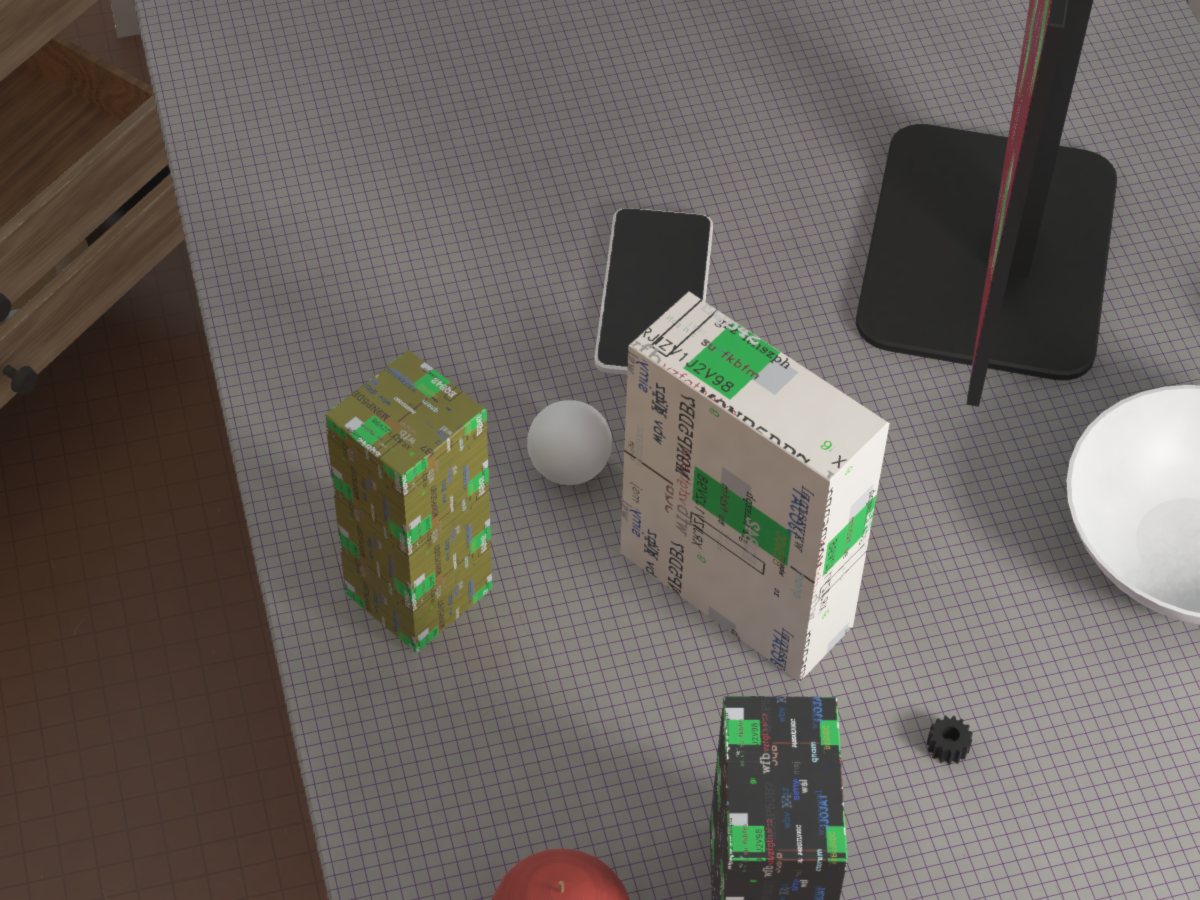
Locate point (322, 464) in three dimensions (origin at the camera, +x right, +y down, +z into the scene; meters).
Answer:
(-0.188, 0.010, 1.704)

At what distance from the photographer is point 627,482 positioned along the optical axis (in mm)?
1596

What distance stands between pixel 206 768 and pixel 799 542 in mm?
922

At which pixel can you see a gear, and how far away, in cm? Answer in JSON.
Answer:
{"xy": [945, 746], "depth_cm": 156.3}

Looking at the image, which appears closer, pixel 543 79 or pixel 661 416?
pixel 661 416

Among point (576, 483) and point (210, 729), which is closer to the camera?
point (576, 483)

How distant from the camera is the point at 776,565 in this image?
1.533m

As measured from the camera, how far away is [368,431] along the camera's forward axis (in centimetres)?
147.9

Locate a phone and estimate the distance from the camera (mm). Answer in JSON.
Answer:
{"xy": [648, 276], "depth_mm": 1798}

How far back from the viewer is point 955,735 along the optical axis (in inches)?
62.11

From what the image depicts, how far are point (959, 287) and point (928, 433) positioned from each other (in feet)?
0.419

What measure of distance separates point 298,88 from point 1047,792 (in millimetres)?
789

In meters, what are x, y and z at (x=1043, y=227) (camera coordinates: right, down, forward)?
(0.323, -0.162, 1.830)

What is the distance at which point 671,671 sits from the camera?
1.610 m

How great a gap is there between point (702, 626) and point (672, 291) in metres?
0.278

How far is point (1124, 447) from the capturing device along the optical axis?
168.7cm

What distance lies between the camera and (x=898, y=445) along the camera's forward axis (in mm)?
1722

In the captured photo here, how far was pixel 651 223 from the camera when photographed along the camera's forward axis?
5.998ft
